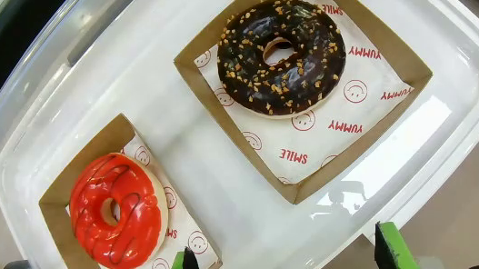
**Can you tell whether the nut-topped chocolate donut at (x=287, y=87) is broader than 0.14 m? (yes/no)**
no

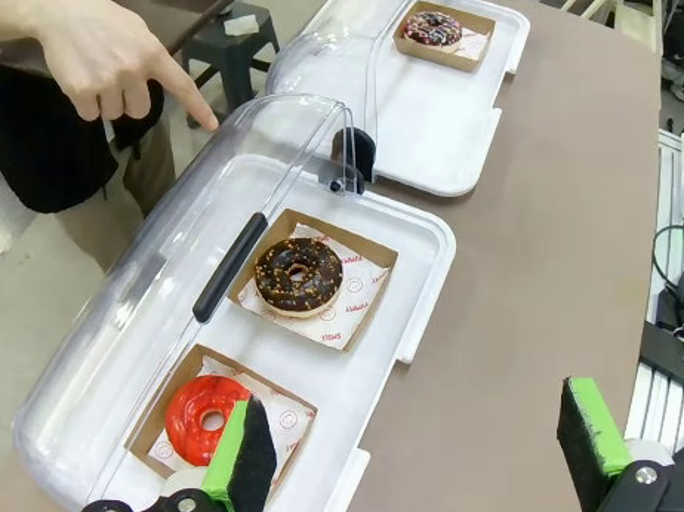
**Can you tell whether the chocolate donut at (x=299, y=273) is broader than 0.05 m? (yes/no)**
yes

